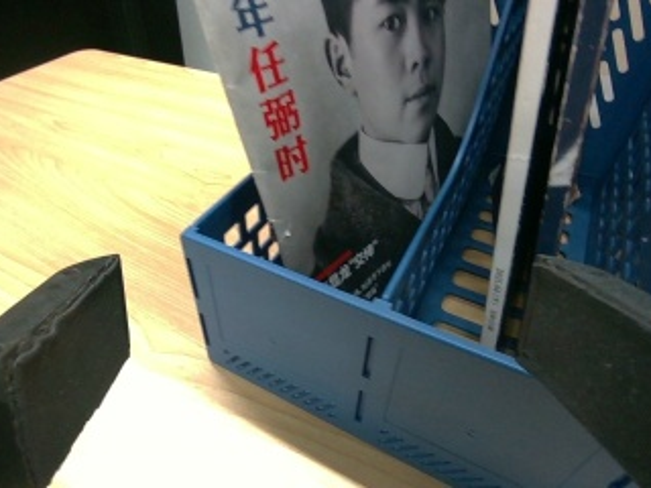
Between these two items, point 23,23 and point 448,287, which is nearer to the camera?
point 448,287

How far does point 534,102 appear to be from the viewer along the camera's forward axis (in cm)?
14.6

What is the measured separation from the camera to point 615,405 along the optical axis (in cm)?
7.3

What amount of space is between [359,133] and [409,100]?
4.6cm

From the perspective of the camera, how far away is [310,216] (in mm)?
208

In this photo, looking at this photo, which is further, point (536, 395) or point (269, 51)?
point (269, 51)

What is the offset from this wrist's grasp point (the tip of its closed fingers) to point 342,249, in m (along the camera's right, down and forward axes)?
(0.010, -0.004, 0.116)

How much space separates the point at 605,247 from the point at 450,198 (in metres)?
0.105

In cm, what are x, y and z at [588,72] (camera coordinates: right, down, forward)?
(7.3, -4.8, 13.0)

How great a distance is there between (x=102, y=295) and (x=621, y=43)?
33.3 centimetres

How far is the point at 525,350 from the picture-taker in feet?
0.310

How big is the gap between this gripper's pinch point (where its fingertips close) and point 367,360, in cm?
6.6

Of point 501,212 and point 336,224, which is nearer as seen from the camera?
point 501,212

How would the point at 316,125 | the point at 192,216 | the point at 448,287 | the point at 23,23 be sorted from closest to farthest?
the point at 316,125 → the point at 448,287 → the point at 192,216 → the point at 23,23

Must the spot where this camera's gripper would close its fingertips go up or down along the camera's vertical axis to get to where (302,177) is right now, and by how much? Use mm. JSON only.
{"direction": "up", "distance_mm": 36}

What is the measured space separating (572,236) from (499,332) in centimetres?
14.2

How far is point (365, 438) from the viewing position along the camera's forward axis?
20.2 cm

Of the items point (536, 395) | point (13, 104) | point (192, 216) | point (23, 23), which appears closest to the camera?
point (536, 395)

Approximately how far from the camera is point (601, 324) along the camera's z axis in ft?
0.246

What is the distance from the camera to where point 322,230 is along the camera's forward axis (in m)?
0.215

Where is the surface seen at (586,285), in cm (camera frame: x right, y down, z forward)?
(4.4, 0.7, 7.9)

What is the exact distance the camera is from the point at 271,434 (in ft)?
0.673

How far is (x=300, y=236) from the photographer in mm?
206

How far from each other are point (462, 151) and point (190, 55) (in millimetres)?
1632

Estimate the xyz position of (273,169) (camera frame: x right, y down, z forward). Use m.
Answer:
(-0.022, -0.032, 0.187)

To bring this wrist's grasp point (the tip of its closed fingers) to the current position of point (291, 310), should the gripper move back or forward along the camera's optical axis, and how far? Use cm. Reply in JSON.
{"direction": "forward", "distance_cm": 5.5}

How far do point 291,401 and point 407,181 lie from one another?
0.136 metres
